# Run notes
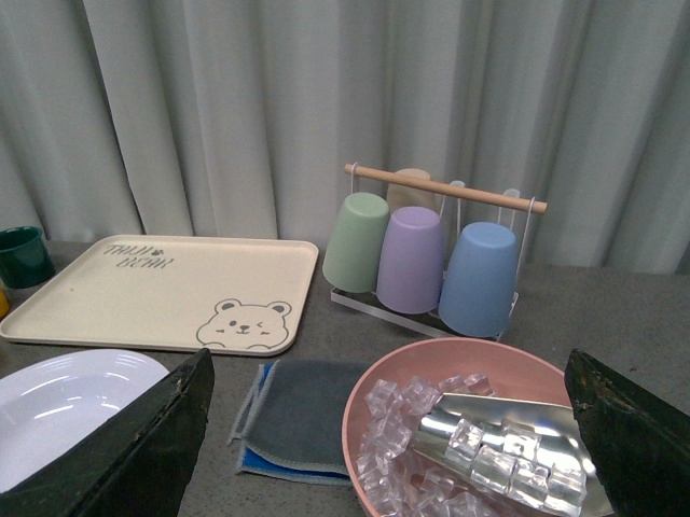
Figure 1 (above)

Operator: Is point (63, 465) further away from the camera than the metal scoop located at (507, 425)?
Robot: No.
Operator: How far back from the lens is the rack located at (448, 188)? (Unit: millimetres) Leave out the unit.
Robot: 513
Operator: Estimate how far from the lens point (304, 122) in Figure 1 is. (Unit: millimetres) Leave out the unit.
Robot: 616
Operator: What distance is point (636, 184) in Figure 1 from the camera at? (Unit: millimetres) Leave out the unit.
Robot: 650
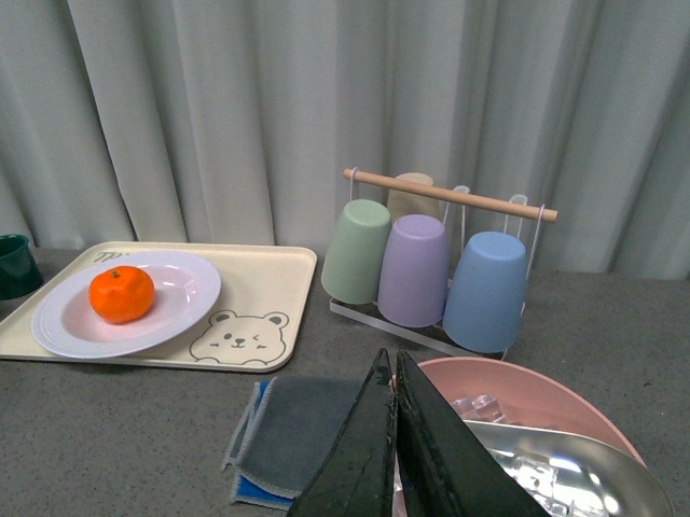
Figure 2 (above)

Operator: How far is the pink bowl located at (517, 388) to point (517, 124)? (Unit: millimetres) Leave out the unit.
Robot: 382
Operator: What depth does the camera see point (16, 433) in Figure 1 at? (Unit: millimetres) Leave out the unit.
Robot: 407
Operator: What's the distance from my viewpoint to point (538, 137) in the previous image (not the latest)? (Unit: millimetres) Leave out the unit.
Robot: 598
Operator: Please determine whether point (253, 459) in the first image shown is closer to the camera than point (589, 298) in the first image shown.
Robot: Yes.
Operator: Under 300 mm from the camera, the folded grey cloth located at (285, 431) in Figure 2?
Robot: No.
